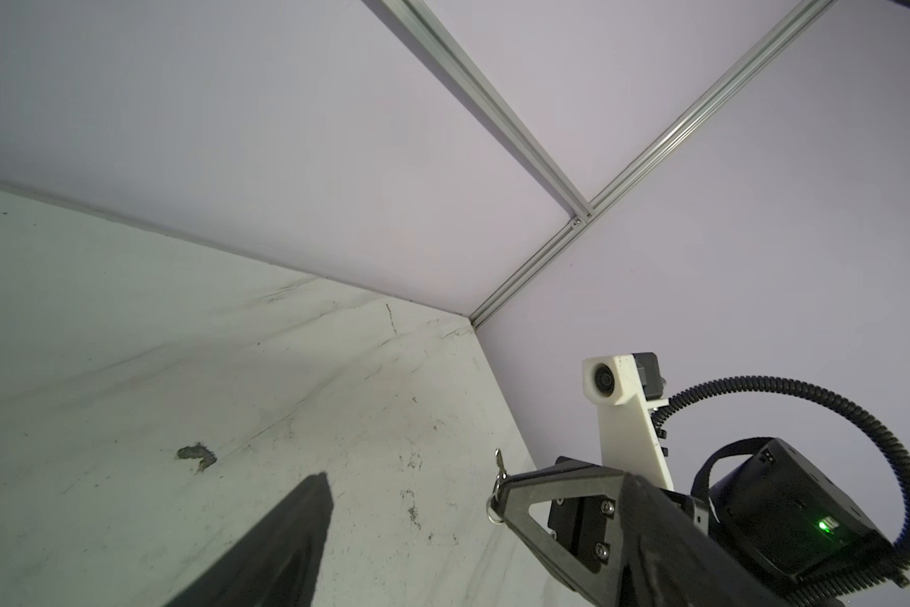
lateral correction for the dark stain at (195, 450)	left
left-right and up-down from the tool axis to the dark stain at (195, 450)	left: 0.268 m and down: 0.179 m
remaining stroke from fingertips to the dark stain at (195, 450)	0.175 m
